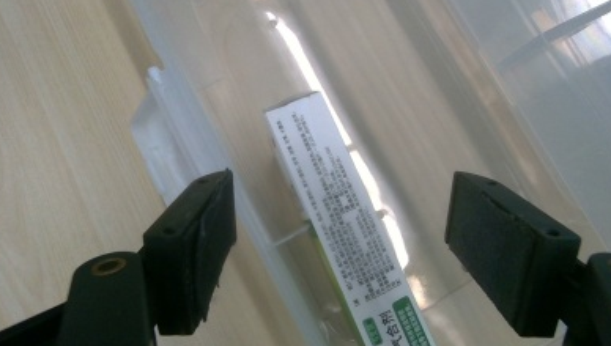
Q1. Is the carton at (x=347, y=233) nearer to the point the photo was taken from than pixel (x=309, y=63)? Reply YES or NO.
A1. YES

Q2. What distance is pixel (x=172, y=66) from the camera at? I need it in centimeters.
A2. roughly 15 cm

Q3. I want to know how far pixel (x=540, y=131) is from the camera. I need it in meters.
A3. roughly 0.27 m

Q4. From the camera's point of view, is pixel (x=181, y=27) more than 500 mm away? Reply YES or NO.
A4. NO

